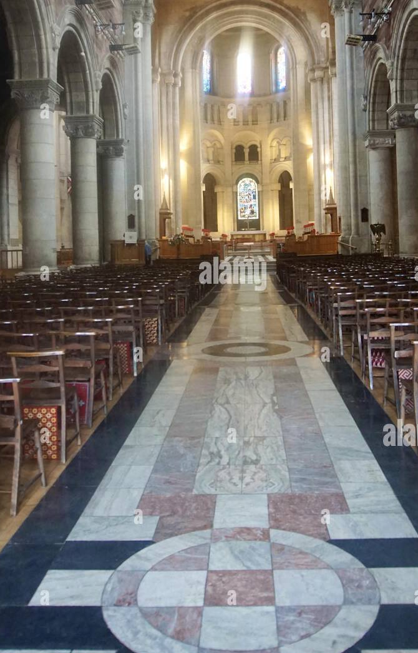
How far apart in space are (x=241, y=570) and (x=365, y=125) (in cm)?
2522

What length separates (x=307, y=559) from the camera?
362 centimetres

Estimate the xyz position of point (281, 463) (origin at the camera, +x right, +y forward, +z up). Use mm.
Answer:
(569, 5236, -1074)

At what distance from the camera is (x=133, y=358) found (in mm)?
8890

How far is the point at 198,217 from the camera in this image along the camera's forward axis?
138 ft

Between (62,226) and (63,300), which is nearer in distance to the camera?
(63,300)

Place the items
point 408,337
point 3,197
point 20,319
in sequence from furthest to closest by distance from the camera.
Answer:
point 3,197
point 20,319
point 408,337

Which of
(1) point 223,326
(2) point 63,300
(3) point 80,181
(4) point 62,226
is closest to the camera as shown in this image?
(2) point 63,300

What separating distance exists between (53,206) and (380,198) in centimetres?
1332

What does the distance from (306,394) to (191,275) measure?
11600 millimetres

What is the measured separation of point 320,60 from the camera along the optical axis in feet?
120

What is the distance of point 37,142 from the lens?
16.9 metres

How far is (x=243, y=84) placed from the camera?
49.8 metres

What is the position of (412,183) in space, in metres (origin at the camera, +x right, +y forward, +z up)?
(6.66, 21.28, 4.70)

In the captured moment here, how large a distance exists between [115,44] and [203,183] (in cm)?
2682

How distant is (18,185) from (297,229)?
67.7 feet

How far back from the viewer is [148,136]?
28.0m

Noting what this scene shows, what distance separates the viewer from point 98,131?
22.3m

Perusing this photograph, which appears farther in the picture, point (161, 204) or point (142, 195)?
point (161, 204)

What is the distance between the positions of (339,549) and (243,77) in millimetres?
50318

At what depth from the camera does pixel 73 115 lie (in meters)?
21.8

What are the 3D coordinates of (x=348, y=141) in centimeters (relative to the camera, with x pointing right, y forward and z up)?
(570, 2666, 756)

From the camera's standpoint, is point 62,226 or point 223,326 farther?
point 62,226
